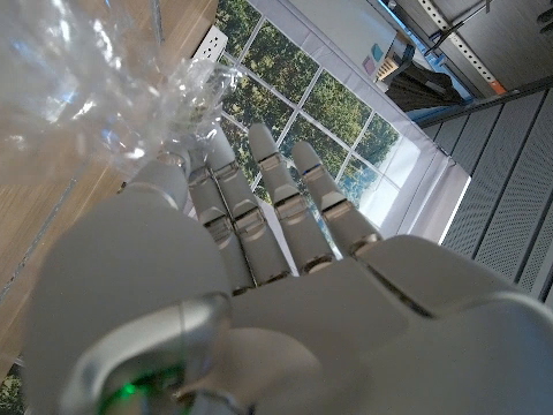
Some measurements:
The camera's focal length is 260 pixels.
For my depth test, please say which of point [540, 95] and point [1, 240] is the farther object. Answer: point [540, 95]
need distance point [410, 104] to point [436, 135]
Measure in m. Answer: around 0.30 m
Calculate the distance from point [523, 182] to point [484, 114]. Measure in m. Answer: around 0.62 m
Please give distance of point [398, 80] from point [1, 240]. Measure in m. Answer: around 2.36 m
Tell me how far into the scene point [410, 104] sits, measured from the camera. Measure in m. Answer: around 2.14 m
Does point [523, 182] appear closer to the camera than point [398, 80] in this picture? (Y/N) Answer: Y
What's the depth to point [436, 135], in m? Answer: around 2.19 m
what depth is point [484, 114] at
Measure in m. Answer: around 1.91 m
